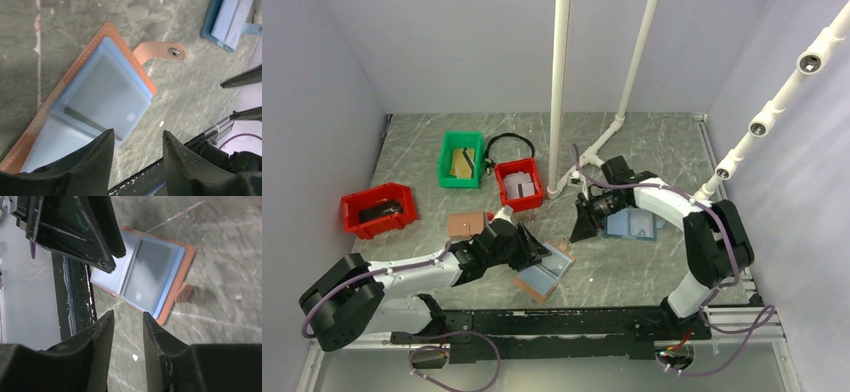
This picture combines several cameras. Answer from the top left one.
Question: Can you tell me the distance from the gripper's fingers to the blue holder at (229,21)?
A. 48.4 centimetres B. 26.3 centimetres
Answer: B.

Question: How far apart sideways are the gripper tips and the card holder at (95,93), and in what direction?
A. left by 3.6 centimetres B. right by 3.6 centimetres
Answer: A.

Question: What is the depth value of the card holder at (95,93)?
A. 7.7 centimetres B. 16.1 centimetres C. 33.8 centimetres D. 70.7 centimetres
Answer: B.

